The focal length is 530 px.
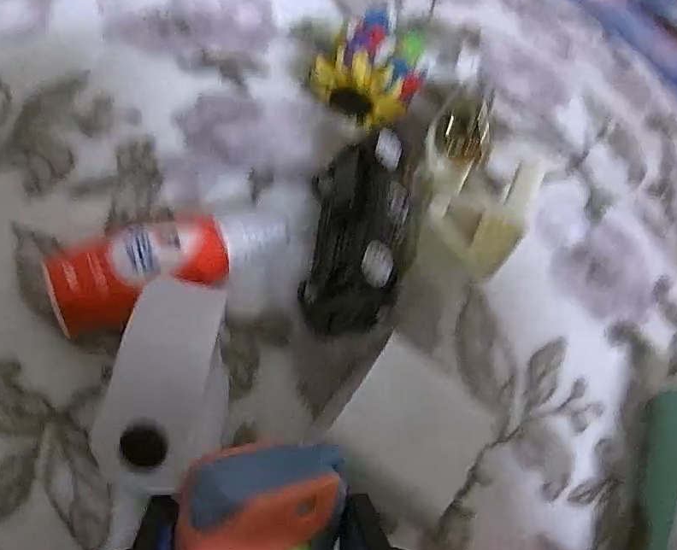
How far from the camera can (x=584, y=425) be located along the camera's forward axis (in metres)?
0.190

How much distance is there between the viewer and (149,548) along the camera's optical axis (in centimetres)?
8.5

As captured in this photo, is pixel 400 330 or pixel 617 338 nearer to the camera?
pixel 400 330

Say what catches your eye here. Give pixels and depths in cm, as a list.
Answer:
- white strap [167,378]: 11.7 cm
- white charger cube [420,412]: 14.0 cm
- sunflower toy [364,79]: 18.5 cm
- black toy car [356,250]: 15.4 cm
- red bottle [129,276]: 13.5 cm
- cream basket [479,216]: 17.3 cm

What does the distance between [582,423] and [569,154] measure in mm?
137

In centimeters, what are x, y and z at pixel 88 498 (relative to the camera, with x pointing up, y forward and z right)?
(-6.1, 12.4, -6.9)

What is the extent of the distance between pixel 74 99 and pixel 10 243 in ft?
0.212

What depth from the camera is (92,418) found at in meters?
0.134

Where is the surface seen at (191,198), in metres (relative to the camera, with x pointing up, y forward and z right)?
(0.027, 0.172, -0.049)

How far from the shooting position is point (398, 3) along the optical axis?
0.769 ft

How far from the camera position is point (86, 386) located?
0.449 ft

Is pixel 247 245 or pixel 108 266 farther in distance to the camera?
pixel 247 245

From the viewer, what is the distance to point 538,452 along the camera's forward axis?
7.00 inches

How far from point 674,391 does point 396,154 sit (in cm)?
15.6

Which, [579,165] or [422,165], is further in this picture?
[579,165]

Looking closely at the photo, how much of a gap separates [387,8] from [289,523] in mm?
228

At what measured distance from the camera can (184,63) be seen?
0.197 m

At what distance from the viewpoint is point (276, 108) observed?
0.200 meters
